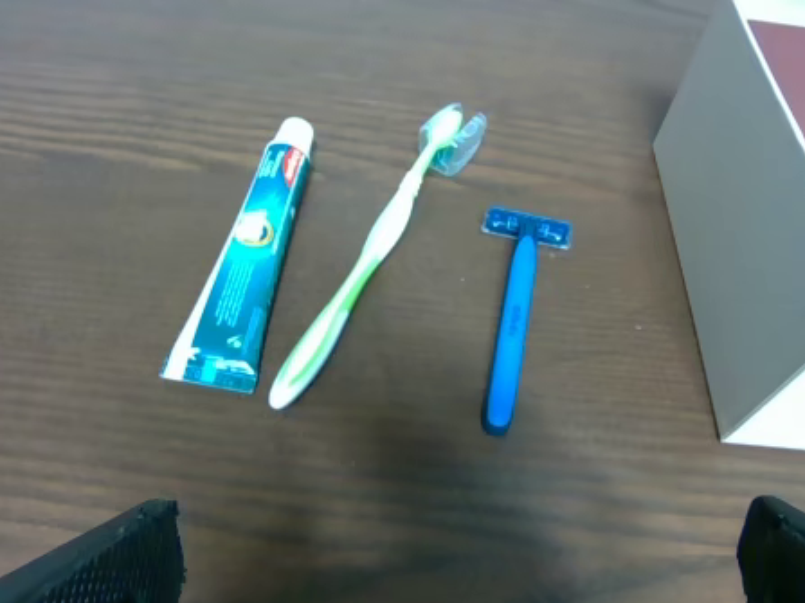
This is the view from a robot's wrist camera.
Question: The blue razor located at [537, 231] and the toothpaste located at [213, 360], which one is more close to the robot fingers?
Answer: toothpaste

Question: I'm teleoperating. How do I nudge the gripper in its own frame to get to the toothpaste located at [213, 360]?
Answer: 8.8 cm left, 3.6 cm down and 11.9 cm forward

